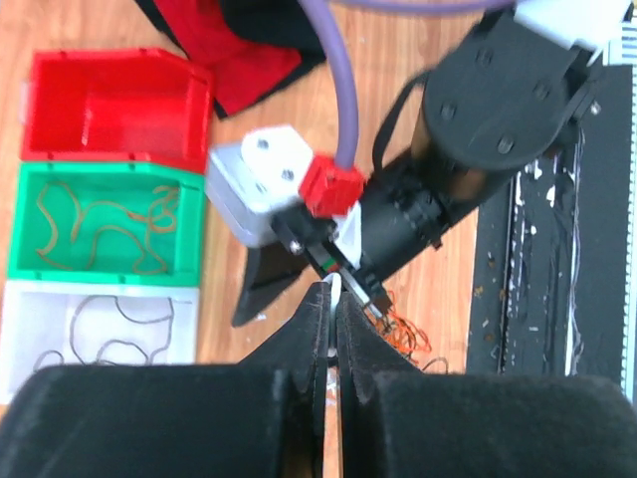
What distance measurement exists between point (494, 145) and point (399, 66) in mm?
362

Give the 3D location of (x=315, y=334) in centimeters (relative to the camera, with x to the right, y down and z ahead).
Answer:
(-0.1, 2.2, 9.9)

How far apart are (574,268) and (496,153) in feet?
1.14

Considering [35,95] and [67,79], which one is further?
[67,79]

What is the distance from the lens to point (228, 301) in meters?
0.49

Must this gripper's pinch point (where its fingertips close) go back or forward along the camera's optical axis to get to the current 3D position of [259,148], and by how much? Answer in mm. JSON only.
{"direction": "forward", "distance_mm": 29}

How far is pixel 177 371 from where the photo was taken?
35mm

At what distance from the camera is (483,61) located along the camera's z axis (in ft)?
0.57

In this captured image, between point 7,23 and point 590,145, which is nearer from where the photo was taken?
point 590,145

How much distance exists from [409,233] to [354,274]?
46 mm

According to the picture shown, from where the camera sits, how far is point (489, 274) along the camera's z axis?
456 millimetres

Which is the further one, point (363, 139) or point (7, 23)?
point (7, 23)

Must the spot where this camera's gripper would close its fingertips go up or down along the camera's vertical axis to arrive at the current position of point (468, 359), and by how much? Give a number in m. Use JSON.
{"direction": "down", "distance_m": 0.109}

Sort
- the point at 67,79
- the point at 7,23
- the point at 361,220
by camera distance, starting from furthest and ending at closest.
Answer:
the point at 7,23 > the point at 67,79 > the point at 361,220

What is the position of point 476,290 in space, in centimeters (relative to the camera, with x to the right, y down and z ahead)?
(17.0, 5.5, 45.6)

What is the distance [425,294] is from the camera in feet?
1.51

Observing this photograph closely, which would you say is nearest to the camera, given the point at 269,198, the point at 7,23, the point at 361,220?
the point at 269,198

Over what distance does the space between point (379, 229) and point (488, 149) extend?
0.08 meters

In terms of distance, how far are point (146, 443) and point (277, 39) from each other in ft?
1.63

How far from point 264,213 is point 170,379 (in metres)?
0.13

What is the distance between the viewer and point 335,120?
49.4cm

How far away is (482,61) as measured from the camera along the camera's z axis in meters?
0.17

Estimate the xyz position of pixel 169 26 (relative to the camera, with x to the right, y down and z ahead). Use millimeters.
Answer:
(-172, -246, 502)

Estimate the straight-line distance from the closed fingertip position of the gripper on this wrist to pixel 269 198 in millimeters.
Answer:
47

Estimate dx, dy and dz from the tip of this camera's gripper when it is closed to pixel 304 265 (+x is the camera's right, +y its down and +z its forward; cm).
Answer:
(-1.5, -0.1, 16.2)

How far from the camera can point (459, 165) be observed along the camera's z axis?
17.1 centimetres

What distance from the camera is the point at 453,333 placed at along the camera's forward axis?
0.45 m
